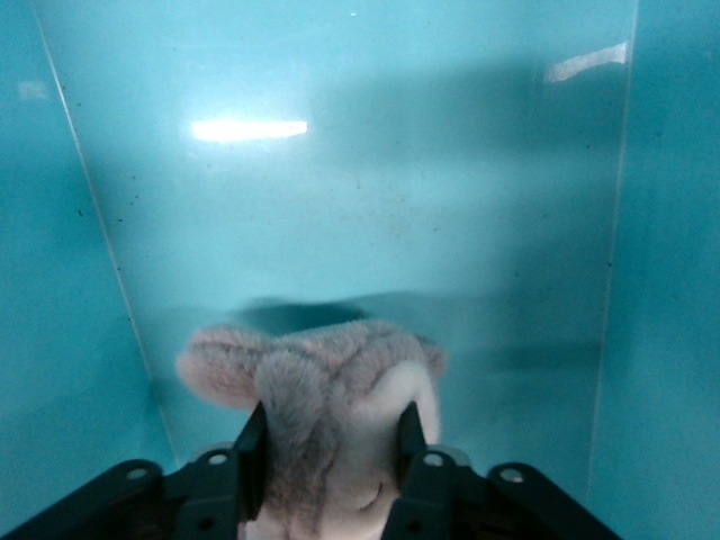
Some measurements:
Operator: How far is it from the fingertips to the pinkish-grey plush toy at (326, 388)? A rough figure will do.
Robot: Approx. 4 cm.
